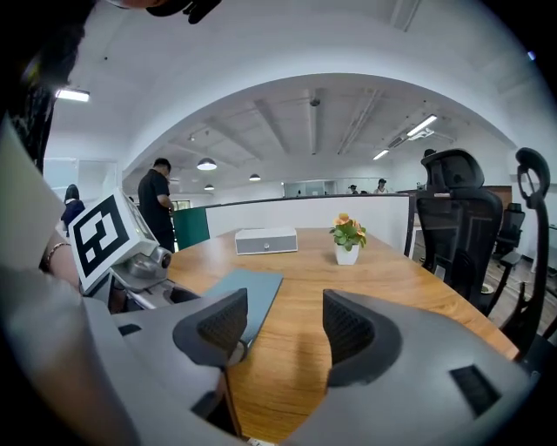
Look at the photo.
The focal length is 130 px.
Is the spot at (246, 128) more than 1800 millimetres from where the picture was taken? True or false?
True.
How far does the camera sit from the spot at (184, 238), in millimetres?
Roughly 1445 millimetres.
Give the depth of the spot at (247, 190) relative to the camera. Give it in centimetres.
Roughly 575.8 centimetres.
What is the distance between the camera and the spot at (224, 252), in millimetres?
Roughly 556 millimetres.
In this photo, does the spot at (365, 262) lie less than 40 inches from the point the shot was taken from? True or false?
True.
